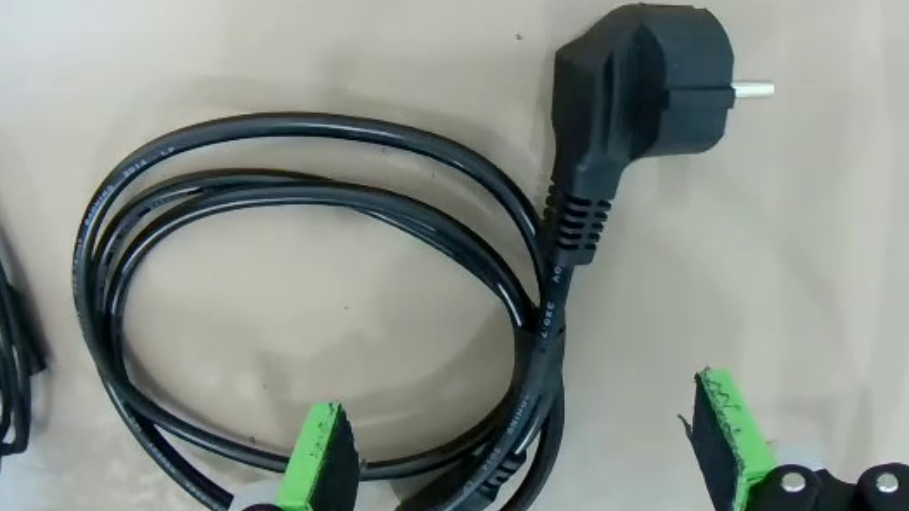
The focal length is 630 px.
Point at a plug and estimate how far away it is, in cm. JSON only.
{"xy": [646, 87], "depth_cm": 13.9}
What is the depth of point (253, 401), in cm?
19.7
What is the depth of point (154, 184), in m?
0.17
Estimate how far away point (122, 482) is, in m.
0.21
